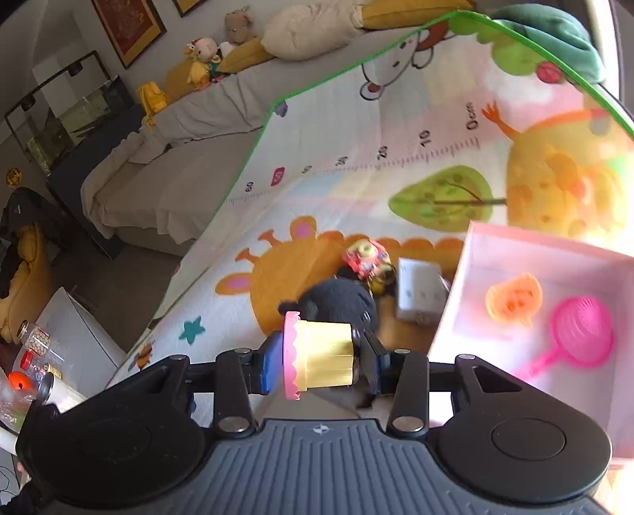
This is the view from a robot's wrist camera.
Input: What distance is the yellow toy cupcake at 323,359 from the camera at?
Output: 120 mm
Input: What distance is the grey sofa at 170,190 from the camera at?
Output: 1081 mm
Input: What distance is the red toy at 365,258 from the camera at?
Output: 347 mm
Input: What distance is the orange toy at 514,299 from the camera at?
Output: 239 mm
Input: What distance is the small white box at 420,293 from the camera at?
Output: 272 mm
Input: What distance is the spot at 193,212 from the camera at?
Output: 934 mm
